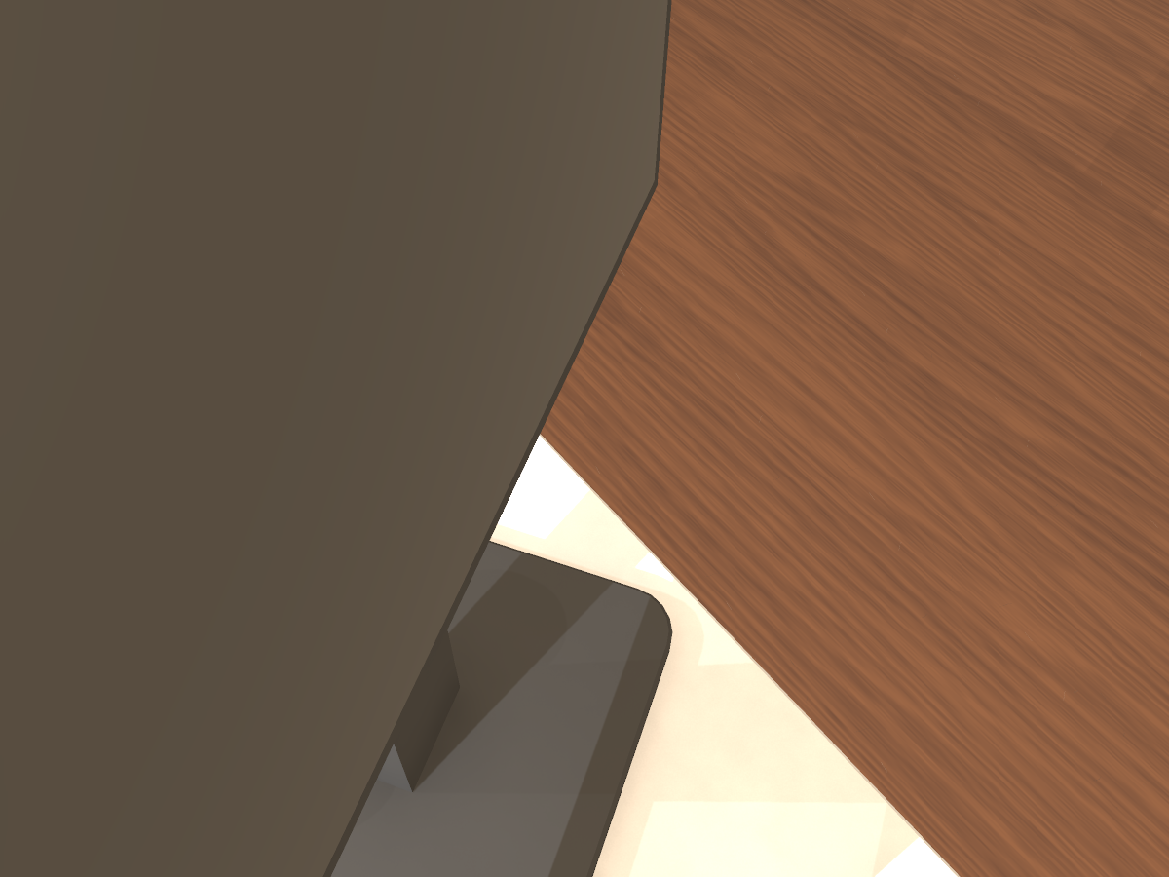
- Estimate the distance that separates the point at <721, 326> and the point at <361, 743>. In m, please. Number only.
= 1.27
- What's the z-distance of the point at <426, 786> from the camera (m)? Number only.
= 0.52
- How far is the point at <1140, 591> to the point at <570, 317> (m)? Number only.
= 1.12
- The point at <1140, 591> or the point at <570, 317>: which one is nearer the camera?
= point at <570, 317>
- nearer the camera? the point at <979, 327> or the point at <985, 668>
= point at <985, 668>
